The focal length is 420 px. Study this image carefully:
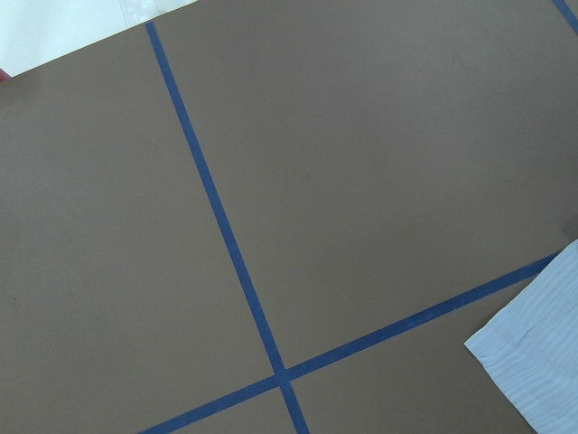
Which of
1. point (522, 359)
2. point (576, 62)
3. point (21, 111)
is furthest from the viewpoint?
point (21, 111)

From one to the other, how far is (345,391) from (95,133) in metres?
0.349

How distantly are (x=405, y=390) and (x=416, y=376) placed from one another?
0.049ft

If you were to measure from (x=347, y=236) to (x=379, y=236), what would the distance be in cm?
2.9

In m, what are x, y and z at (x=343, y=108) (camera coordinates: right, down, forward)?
(0.054, -0.109, 0.415)

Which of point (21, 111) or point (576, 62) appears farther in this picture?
point (21, 111)

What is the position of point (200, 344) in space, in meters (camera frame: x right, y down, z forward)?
(-0.079, 0.109, 0.370)

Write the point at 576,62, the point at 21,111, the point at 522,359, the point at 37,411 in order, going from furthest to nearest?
the point at 21,111
the point at 576,62
the point at 37,411
the point at 522,359

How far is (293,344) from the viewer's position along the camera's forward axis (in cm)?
36.3

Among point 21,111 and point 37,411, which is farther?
point 21,111

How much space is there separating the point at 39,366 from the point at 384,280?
0.319 meters

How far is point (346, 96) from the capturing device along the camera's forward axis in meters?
0.418

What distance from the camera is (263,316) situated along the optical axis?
14.62 inches

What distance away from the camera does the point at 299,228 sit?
0.389m

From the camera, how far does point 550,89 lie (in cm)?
40.2

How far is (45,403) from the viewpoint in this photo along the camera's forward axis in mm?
368

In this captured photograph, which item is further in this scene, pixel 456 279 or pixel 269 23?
pixel 269 23

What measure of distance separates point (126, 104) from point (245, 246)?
200 millimetres

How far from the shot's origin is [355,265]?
1.232 ft

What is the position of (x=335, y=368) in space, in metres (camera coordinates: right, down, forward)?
(0.039, 0.126, 0.356)

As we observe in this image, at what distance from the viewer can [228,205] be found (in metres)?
0.400

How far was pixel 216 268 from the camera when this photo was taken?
0.386m

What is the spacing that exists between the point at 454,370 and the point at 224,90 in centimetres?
33.8
